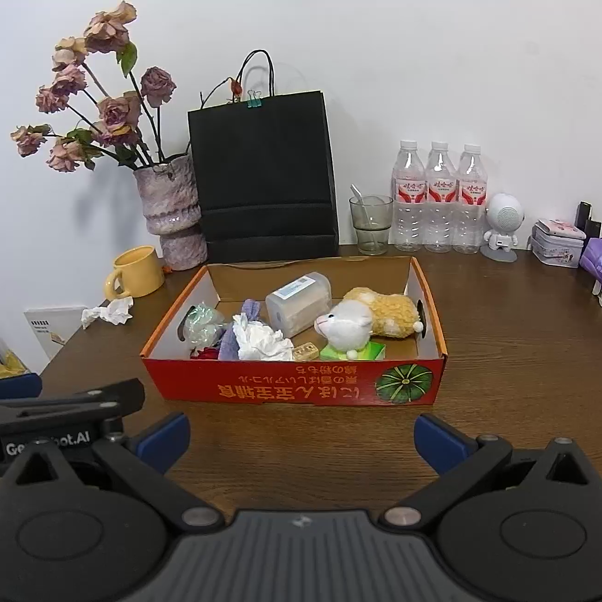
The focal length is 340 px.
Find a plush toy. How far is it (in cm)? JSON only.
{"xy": [396, 316], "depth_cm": 41.3}
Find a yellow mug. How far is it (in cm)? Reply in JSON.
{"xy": [139, 270], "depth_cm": 60.6}
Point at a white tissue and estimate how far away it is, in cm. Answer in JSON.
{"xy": [116, 312], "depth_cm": 56.8}
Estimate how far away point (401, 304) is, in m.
0.417
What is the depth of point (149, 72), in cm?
40.0
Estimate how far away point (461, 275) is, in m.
0.574
